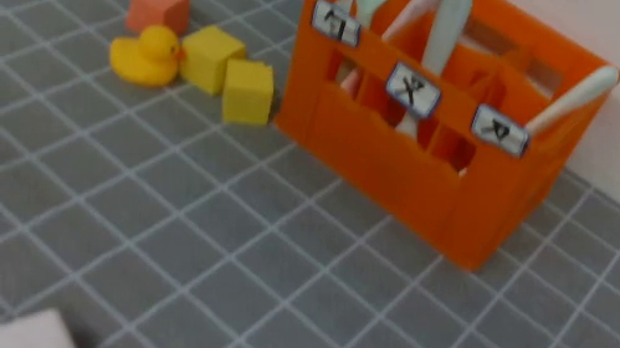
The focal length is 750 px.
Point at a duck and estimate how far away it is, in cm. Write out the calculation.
Position in the image: (147, 59)
Opposite edges: (146, 27), (146, 86)
Span in the image = 86 - 27 = 59 px
Actual span ≈ 4.5 cm
Distance from the camera = focal length * actual span / span in the image = 750 * 4.5 / 59 = 57.2 cm
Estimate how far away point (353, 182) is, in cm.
57.4
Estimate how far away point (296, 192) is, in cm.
55.1
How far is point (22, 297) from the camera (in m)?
0.426
